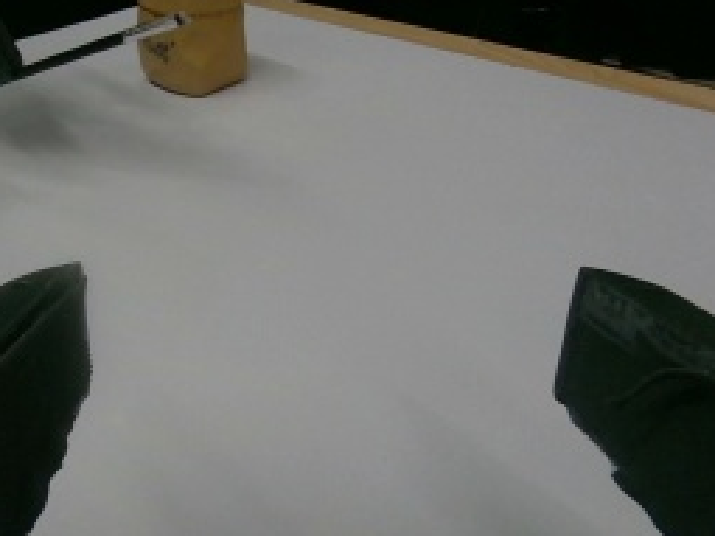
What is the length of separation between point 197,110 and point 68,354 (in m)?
0.363

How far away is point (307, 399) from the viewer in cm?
21.7

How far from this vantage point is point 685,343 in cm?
7.5

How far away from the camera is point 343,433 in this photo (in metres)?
0.207

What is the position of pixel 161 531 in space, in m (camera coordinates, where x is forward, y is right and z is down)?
(0.174, -0.058, 0.079)

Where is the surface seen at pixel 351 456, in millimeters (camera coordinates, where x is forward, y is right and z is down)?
(200, -2, 61)

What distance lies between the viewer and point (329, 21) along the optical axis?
23.86 inches

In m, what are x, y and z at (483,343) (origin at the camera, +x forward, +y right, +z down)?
(0.245, 0.047, 0.029)

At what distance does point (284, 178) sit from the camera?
34.2cm

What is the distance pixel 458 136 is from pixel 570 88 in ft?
0.371

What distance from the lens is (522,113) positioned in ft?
1.363

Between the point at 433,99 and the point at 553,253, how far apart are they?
18.0 centimetres

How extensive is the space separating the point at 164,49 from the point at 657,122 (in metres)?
0.325

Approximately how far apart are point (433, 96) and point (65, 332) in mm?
388

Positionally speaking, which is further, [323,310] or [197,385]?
[323,310]

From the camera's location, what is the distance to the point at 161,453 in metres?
0.195

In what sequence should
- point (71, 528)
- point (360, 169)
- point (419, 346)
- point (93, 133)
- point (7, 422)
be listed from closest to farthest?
1. point (7, 422)
2. point (71, 528)
3. point (419, 346)
4. point (360, 169)
5. point (93, 133)

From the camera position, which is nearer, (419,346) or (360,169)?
(419,346)

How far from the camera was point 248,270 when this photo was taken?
0.275m

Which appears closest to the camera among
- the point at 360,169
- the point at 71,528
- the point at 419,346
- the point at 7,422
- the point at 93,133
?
the point at 7,422

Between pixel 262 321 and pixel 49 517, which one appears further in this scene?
pixel 262 321

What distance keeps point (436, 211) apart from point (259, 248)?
9.2 cm

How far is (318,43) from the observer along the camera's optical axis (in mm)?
525
